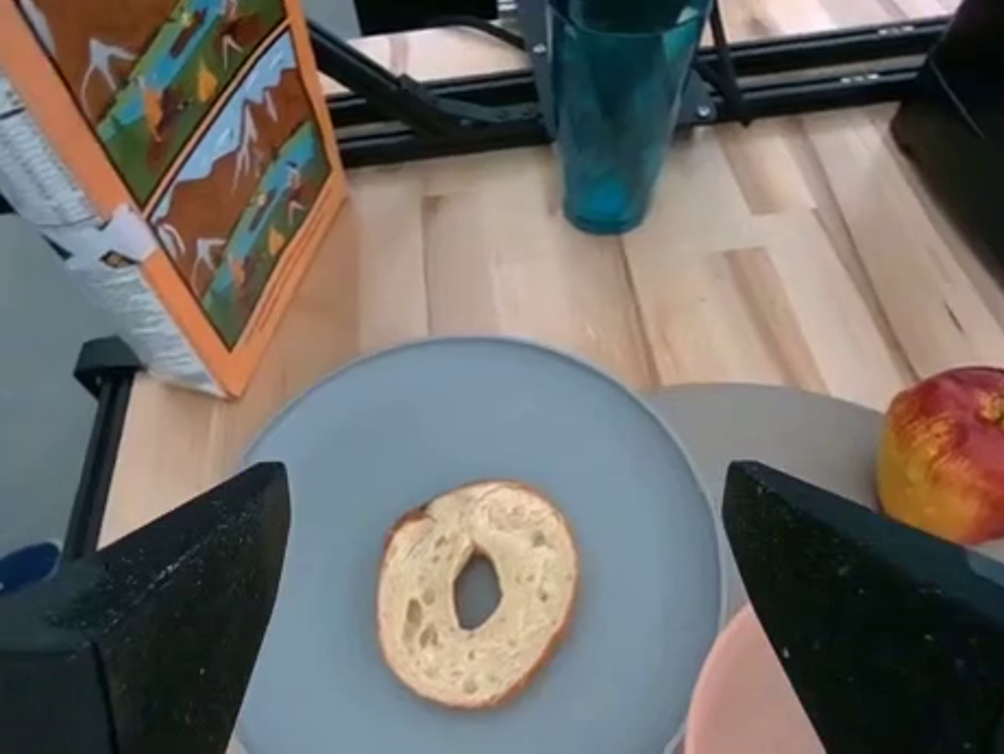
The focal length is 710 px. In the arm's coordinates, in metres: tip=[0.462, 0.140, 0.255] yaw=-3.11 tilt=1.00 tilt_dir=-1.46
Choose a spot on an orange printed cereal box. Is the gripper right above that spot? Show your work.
Orange printed cereal box: at (170, 166)
Spot straight below the gripper: (539, 748)
Gap right in the image ≈ -0.162 m
Gap up in the image ≈ 0.236 m
Image right, in the arm's axes = (cos(yaw), sin(yaw)) = (cos(-3.11), sin(-3.11)) = (-1.000, -0.032)
Image up, in the arm's axes = (-sin(yaw), cos(yaw)) = (0.032, -1.000)
Move = gap right · image right + gap up · image up = -0.162 · (-1.000, -0.032) + 0.236 · (0.032, -1.000) = (0.170, -0.231) m
New position = tip + move = (0.462, 0.140) + (0.170, -0.231) = (0.632, -0.091) m
Length of the move = √(0.170² + (-0.231)²) = 0.287 m
Lined up (within 0.02 m)? 0.287 ≥ 0.02, so no
